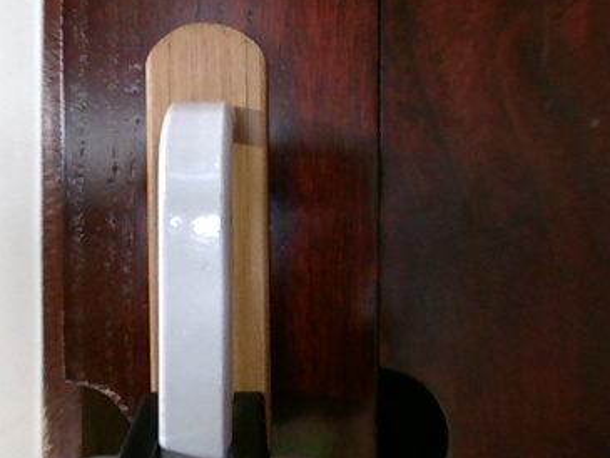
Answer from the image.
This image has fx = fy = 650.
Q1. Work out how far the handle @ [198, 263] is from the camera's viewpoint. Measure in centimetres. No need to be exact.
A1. 13 cm

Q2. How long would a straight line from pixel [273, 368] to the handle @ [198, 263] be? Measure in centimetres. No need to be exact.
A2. 6 cm

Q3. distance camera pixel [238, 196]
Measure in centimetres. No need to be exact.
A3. 16 cm

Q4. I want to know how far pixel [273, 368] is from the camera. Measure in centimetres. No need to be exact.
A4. 19 cm

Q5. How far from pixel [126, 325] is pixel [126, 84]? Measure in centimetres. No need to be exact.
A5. 7 cm

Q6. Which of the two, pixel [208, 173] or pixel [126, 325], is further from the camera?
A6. Pixel [126, 325]

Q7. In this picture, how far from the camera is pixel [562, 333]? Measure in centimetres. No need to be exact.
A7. 19 cm

